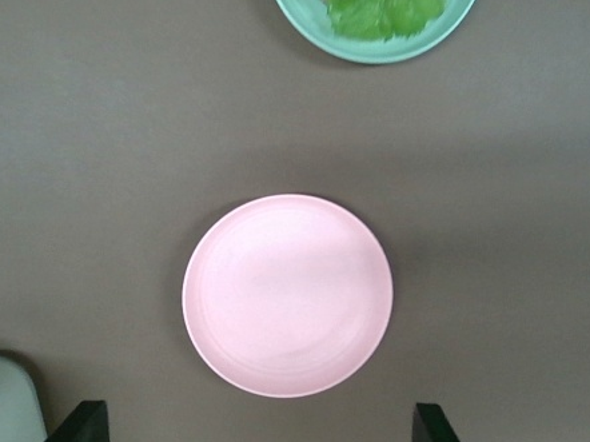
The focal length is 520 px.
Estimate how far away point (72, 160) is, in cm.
47.1
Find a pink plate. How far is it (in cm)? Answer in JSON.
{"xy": [286, 294], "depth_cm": 51.1}
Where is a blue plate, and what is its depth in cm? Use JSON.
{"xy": [305, 10], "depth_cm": 45.8}
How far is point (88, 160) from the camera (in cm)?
47.2
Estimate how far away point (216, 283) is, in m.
0.500
